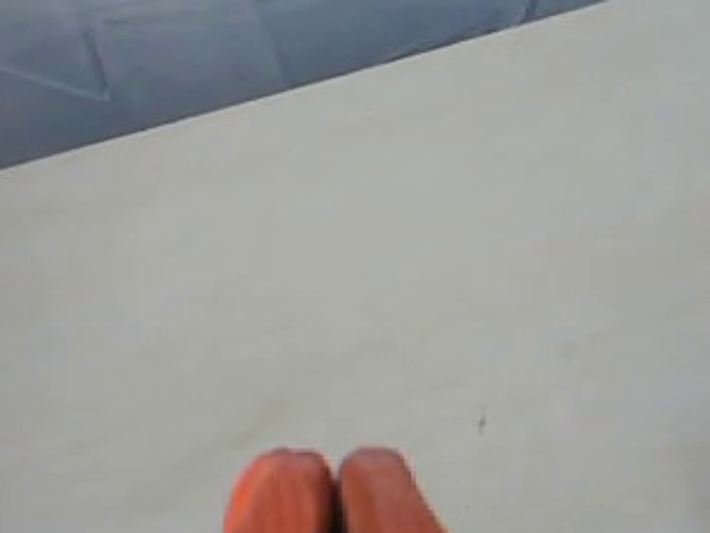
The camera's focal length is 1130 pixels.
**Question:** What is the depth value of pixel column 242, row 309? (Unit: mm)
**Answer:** 576 mm from the camera.

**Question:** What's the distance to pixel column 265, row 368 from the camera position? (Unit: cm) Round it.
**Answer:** The camera is 55 cm from pixel column 265, row 368.

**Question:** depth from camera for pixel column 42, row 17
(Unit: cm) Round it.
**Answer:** About 68 cm.

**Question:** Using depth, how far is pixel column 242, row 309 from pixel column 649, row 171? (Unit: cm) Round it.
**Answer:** About 22 cm, straight-line.

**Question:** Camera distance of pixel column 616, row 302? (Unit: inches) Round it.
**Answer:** 21 in, roughly.

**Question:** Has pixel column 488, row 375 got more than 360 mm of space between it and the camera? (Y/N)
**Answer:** Y.

